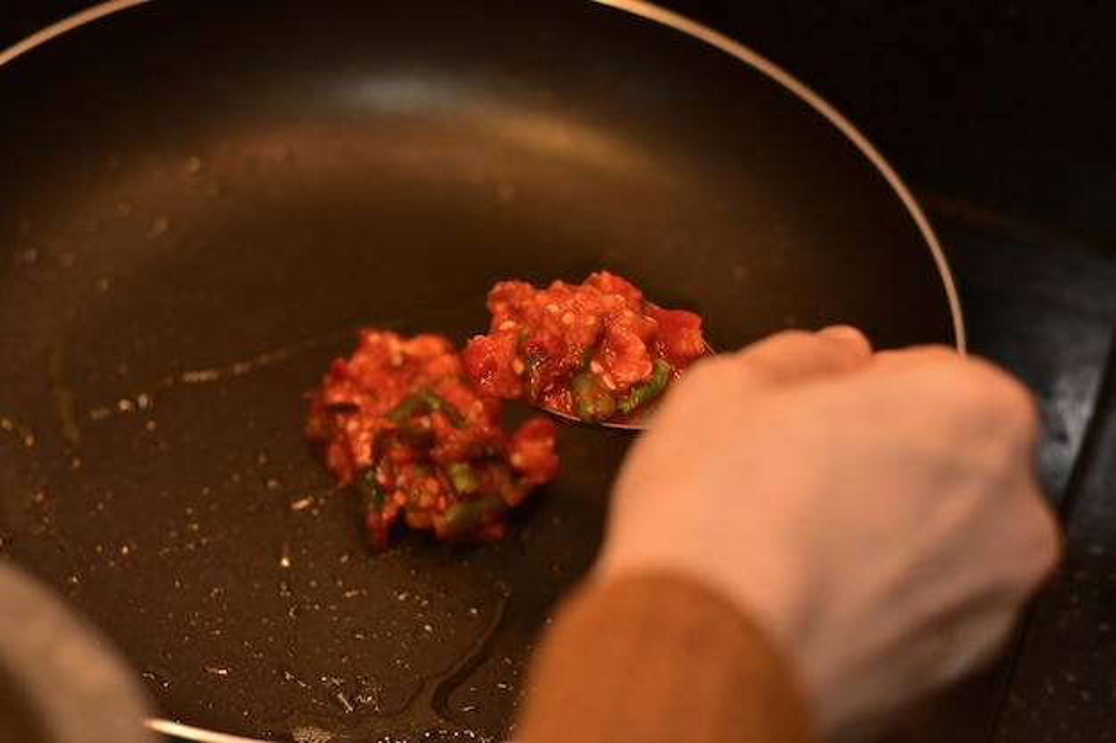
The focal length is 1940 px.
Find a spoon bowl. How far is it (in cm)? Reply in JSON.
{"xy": [623, 423], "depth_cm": 48.8}
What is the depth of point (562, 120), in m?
0.61
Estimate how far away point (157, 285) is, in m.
0.56
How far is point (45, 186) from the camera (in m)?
0.58
